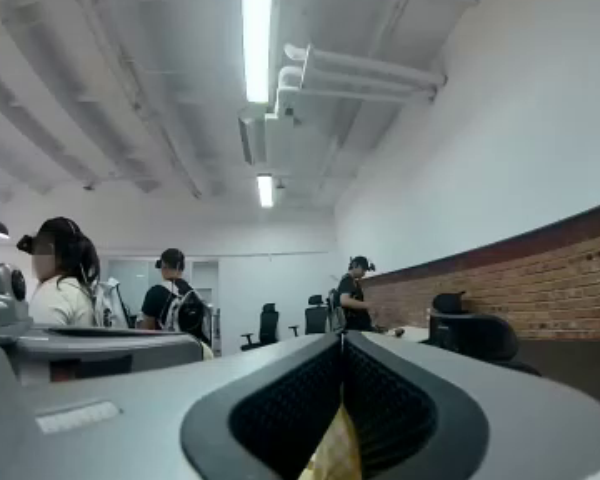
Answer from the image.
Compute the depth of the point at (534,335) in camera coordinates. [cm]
That's 113.8 centimetres.
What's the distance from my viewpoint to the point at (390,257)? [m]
That's 2.936 metres.
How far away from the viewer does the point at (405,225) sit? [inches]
The depth is 99.2 inches.
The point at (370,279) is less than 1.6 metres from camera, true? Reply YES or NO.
NO
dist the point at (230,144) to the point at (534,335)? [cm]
Straight line: 408.7 centimetres.
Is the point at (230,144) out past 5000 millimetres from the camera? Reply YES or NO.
NO
